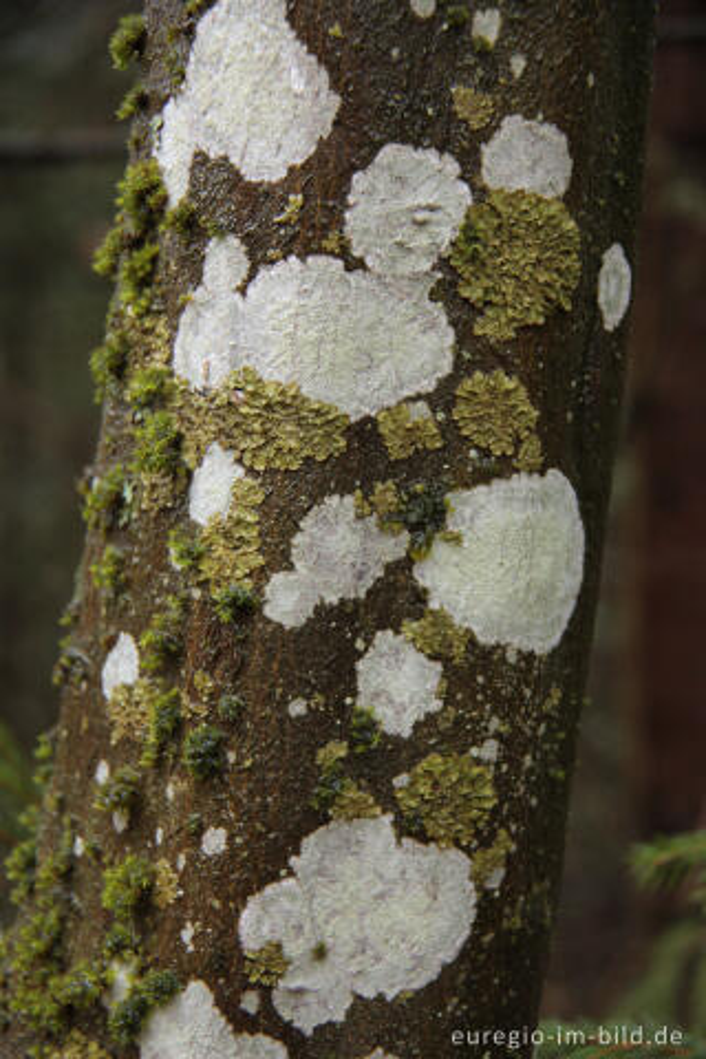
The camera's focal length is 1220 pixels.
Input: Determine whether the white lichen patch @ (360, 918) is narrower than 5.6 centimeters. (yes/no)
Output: no
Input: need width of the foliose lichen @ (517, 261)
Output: Something like 4.7 centimeters.
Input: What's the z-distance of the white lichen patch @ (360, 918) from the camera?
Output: I'd estimate 43.6 centimeters.
